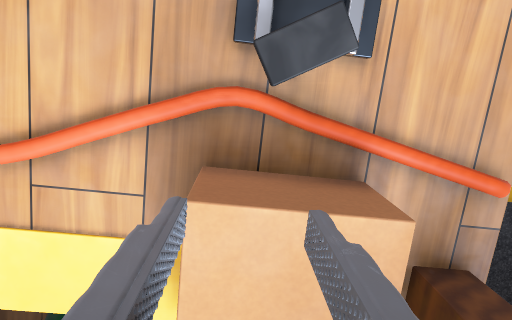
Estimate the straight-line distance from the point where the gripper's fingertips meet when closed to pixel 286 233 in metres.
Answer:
0.072

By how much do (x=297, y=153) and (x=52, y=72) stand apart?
0.866ft

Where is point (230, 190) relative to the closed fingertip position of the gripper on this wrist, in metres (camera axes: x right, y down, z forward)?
(-0.016, -0.011, 0.092)

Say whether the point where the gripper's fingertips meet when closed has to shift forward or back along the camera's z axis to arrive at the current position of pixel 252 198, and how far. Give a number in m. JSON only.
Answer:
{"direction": "forward", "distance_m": 0.077}

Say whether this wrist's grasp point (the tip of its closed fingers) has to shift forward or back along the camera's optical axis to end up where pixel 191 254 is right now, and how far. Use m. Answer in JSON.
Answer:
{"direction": "forward", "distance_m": 0.063}

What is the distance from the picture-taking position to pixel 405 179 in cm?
38.7

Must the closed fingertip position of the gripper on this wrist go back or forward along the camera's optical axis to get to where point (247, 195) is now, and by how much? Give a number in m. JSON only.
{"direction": "forward", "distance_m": 0.083}

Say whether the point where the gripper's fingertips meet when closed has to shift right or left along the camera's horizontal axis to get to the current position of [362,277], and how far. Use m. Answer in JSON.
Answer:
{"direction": "right", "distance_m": 0.045}

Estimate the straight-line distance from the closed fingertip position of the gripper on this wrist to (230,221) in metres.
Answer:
0.062

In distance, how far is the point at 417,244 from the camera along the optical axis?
404 millimetres

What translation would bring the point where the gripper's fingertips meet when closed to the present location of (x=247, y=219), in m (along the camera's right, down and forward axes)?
(-0.001, 0.008, 0.059)

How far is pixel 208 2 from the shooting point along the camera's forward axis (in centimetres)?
34.2

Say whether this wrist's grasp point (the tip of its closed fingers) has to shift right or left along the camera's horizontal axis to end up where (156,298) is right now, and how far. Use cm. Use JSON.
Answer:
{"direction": "left", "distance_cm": 3.3}

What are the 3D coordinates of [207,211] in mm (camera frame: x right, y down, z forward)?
(-37, 39, 262)

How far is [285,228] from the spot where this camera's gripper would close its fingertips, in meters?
0.070

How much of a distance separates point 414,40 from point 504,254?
121.0 centimetres

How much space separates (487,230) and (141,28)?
44.2 cm

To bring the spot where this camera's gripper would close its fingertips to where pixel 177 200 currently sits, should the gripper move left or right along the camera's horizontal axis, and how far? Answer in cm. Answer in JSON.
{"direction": "left", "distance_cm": 3.8}

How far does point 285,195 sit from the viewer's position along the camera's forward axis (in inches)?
11.81

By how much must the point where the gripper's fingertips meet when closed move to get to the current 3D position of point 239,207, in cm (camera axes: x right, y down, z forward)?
(-0.7, -0.1, 5.7)
